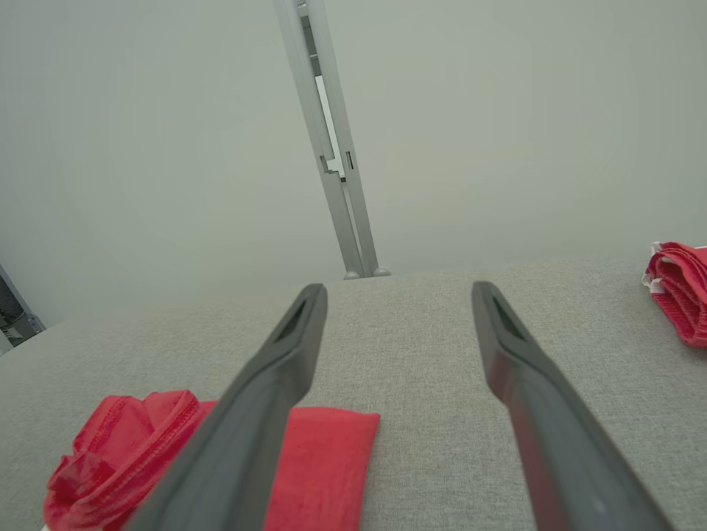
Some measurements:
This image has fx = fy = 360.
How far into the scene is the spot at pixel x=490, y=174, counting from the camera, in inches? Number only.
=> 27.1
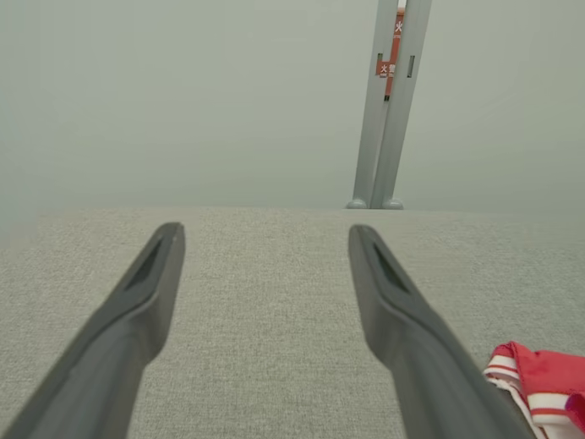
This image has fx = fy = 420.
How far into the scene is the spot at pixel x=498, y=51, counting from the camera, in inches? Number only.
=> 27.2
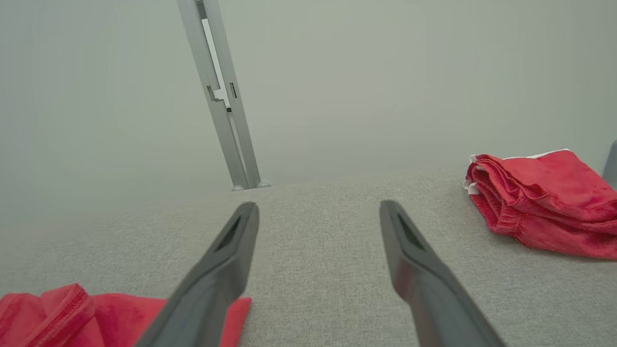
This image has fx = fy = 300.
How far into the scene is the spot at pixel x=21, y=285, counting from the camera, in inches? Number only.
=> 13.1
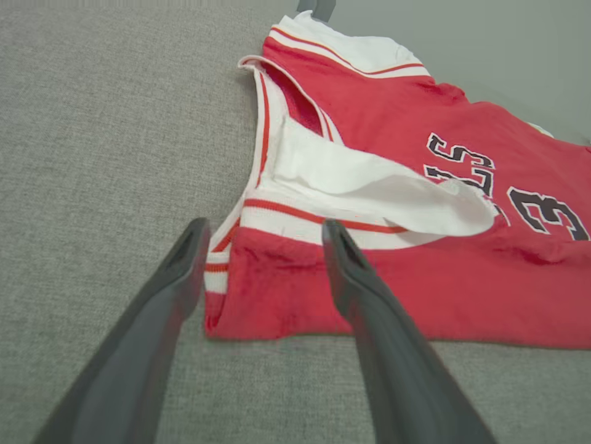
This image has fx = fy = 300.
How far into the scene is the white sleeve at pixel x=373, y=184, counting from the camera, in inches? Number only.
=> 6.3
